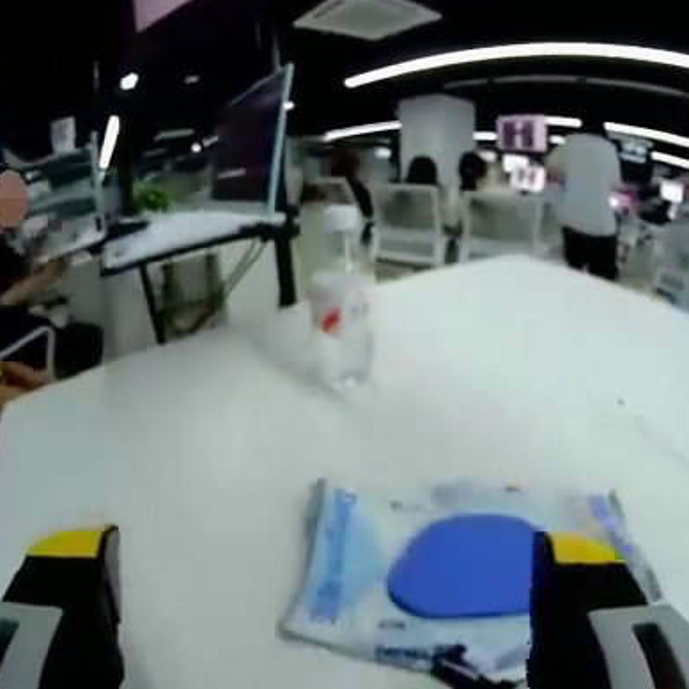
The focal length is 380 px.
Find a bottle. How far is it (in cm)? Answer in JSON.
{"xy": [340, 286], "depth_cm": 32.7}
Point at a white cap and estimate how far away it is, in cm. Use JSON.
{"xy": [344, 218], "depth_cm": 31.2}
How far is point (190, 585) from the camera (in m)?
0.195
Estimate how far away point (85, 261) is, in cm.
137.6
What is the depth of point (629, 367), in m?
0.374
